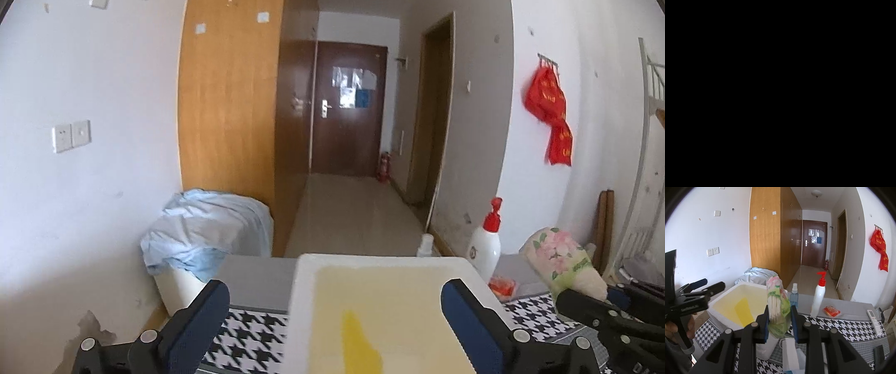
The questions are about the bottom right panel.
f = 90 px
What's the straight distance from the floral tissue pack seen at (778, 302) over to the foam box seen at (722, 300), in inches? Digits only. 8.0
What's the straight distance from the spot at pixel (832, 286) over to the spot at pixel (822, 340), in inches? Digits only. 96.0
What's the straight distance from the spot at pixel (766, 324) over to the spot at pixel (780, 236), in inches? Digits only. 53.6
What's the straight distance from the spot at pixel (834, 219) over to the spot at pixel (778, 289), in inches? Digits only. 138.0
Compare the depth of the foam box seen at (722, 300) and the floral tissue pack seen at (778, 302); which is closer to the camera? floral tissue pack
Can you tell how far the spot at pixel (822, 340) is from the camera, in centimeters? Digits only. 6.3
